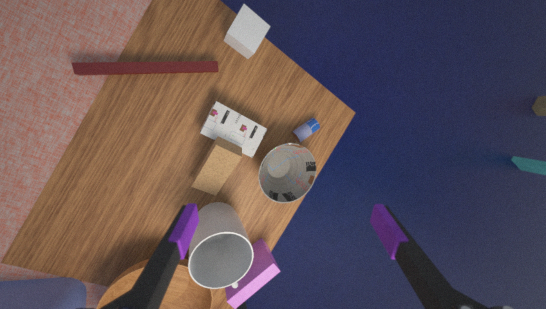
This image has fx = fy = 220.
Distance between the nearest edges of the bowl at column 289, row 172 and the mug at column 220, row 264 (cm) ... 6.1 centimetres
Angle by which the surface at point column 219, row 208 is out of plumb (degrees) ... 4 deg
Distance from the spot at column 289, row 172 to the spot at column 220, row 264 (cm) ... 20.9 centimetres
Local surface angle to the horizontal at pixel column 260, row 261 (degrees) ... 90 deg
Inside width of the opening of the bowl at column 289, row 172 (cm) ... 10.8 centimetres
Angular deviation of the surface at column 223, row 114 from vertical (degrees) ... 90 deg
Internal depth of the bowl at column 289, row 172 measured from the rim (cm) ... 5.2 centimetres
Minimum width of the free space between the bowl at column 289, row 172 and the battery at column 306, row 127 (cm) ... 1.9 centimetres
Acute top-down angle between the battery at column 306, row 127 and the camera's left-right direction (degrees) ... 32 deg
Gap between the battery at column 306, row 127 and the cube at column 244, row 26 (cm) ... 15.2 centimetres
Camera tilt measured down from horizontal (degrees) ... 67 deg
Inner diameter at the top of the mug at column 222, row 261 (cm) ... 9.0 centimetres
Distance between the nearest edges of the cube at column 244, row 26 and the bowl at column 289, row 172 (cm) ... 15.0 centimetres
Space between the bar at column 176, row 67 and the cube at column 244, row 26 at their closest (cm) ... 3.6 centimetres
